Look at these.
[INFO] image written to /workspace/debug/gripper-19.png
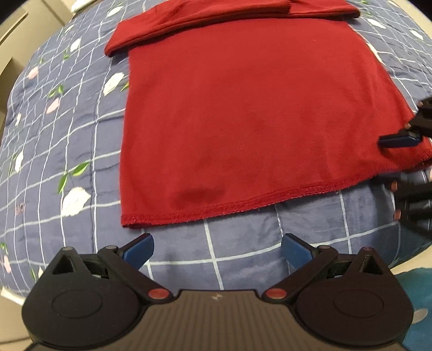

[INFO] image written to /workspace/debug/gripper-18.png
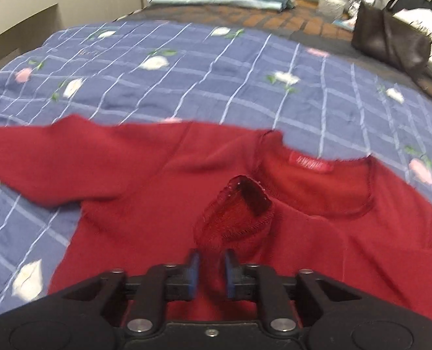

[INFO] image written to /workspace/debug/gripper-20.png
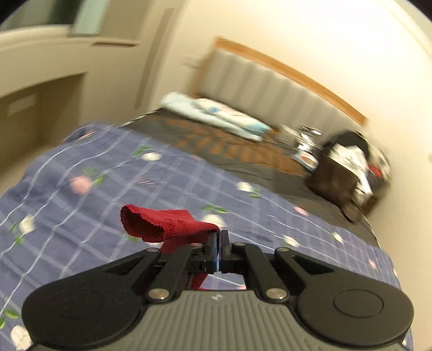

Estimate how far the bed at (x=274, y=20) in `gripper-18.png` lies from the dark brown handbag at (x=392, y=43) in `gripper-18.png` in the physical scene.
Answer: Around 448 millimeters
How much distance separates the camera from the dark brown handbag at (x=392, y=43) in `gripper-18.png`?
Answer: Around 569 millimeters
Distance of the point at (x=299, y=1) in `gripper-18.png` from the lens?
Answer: Around 1113 millimeters
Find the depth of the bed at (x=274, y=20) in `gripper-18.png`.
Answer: Around 791 millimeters
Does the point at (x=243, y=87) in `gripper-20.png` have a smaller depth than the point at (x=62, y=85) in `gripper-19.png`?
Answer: No
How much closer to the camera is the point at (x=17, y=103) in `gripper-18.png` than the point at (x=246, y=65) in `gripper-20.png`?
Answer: 945 millimeters
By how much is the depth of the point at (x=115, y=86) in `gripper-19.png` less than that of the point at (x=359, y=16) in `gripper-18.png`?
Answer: 347 millimeters
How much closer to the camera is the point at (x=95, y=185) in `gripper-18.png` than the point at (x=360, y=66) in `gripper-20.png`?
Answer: 986 millimeters
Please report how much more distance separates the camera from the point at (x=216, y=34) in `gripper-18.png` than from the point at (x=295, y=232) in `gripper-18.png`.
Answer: Around 323 millimeters
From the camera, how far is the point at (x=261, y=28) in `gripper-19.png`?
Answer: Around 229 millimeters
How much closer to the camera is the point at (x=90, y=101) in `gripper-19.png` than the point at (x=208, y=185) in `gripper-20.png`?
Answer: 301 millimeters
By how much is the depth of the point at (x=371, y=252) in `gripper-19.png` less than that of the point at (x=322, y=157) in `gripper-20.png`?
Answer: 847 millimeters
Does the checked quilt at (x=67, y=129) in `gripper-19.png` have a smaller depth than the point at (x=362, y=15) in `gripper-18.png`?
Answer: Yes
